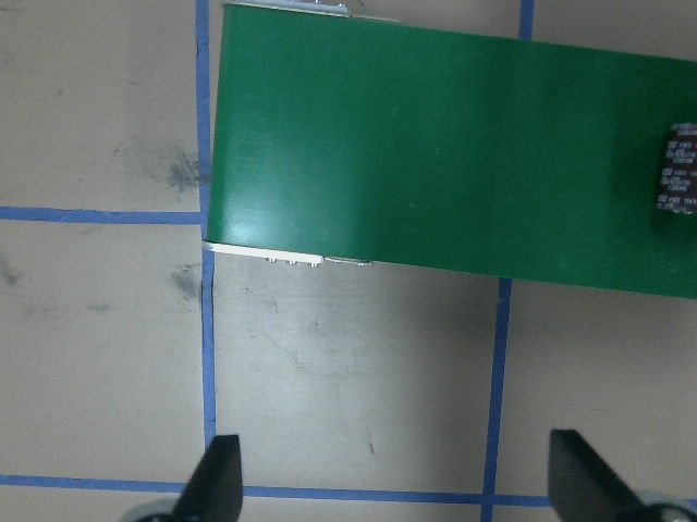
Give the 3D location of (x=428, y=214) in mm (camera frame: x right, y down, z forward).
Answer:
(50, -30, 335)

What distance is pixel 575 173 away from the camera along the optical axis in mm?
334

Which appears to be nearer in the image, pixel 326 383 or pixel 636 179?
pixel 636 179

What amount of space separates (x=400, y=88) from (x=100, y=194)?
253 millimetres

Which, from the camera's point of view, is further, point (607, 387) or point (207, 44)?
point (607, 387)

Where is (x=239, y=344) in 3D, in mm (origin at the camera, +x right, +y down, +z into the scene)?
(-96, 71, 423)

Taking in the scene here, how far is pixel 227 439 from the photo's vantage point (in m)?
0.141

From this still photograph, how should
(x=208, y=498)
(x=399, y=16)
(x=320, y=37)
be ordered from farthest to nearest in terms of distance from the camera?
(x=399, y=16) → (x=320, y=37) → (x=208, y=498)

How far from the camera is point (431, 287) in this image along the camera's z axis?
41.2 cm

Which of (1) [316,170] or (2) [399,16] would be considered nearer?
(1) [316,170]

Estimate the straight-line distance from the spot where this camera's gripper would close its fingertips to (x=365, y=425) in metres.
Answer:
0.284

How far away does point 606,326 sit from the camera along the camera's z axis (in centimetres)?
41.5

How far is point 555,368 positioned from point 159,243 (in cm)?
34.4

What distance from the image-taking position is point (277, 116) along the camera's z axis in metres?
0.326

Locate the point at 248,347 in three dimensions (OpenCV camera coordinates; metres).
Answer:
(-0.088, 0.073, 0.423)

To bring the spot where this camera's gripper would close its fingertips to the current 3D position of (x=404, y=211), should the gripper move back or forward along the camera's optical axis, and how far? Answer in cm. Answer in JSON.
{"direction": "forward", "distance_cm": 17.4}

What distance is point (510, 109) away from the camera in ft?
1.075

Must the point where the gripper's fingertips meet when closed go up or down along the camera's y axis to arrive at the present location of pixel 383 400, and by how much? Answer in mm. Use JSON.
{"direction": "down", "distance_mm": 61}

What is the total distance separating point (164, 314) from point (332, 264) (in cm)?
14.6

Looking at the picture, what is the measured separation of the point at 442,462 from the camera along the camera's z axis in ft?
1.431

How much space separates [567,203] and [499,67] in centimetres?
10.0

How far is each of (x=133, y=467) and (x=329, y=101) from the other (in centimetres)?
35.6

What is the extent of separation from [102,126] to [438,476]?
1.321 ft

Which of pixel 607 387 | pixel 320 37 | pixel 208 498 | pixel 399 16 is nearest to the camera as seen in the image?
pixel 208 498

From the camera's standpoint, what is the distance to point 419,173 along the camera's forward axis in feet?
1.089

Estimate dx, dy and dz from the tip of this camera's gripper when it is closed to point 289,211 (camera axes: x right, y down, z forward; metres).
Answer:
(-0.054, -0.091, 0.173)

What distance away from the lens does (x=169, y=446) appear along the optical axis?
43.8 cm
